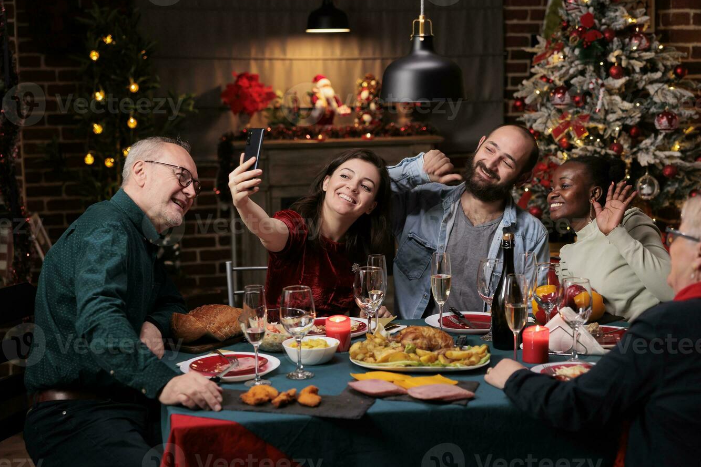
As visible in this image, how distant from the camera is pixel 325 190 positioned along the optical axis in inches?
104

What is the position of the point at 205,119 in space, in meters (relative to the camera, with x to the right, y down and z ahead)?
(-1.06, -0.84, 5.29)

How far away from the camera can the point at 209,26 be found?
5.26 m

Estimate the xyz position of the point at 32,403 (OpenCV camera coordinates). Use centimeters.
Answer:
(-89, 48, 200)

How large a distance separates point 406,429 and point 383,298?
1.94 ft

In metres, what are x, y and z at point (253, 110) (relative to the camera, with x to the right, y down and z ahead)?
(-0.70, -0.88, 5.18)

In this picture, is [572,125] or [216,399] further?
[572,125]

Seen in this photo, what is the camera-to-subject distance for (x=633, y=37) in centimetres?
462

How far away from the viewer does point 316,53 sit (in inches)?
214

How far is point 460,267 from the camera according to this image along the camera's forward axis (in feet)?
9.00

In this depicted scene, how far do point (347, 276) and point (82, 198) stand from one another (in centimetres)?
275

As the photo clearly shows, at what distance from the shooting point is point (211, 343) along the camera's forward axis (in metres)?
1.99

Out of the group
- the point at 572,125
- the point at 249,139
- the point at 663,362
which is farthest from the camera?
the point at 572,125

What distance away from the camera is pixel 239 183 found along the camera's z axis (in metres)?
2.20

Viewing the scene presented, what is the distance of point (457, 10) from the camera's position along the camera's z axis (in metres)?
5.55

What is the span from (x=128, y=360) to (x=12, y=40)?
3418 millimetres

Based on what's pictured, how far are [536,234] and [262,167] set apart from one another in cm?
283

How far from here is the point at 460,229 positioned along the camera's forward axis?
2788 millimetres

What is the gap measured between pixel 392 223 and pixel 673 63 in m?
2.87

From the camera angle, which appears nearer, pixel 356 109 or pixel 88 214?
pixel 88 214

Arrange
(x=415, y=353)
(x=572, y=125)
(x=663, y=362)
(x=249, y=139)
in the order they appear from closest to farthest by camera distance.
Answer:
1. (x=663, y=362)
2. (x=415, y=353)
3. (x=249, y=139)
4. (x=572, y=125)

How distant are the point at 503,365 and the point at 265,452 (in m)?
0.59

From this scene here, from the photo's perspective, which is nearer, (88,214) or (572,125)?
(88,214)
